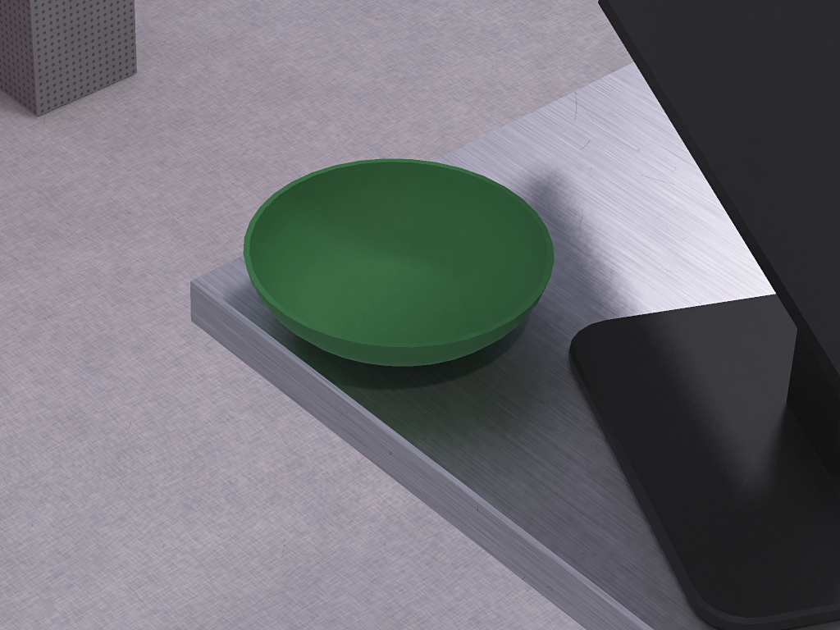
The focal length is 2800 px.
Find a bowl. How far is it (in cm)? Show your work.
Position in the image: (398, 260)
Edges: (244, 256), (552, 268)
Size in pixels = √((552 - 244)² + (268 - 256)²) = 308 px
Physical size ≈ 15.3 cm
Depth = focal length · physical size / size in pixels = 2800 · 15.3 / 308 = 139.1 cm
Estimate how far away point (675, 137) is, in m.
1.545
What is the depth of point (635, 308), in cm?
142.4
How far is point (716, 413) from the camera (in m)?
1.346
